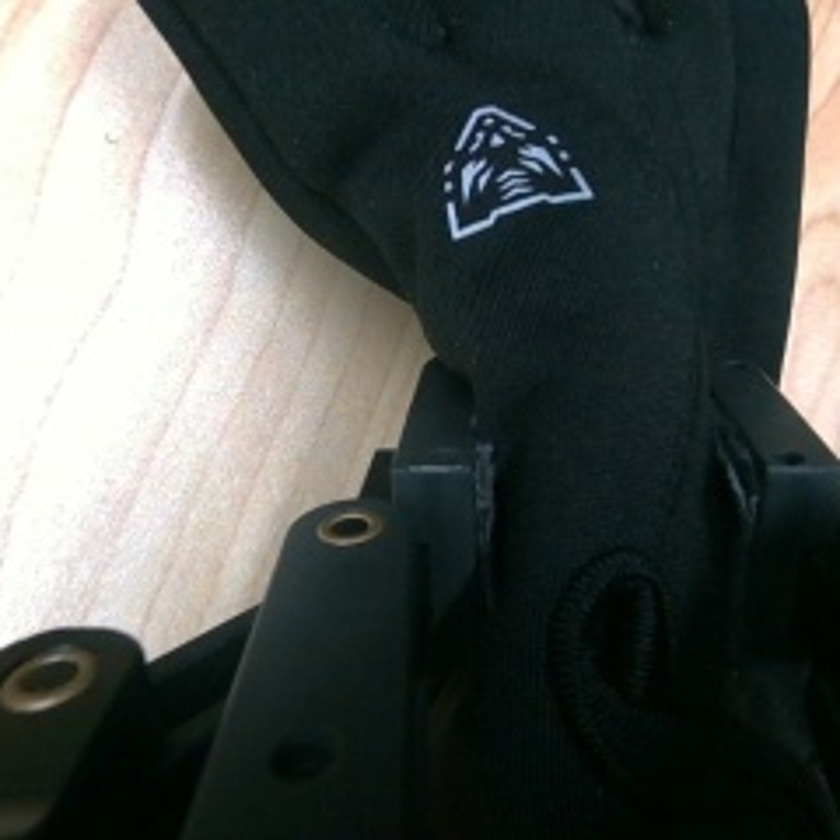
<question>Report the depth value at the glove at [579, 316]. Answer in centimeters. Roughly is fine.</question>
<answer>9 centimeters</answer>
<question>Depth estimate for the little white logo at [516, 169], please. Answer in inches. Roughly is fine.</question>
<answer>4 inches</answer>
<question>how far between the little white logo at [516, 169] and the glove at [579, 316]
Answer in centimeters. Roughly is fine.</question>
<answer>2 centimeters</answer>
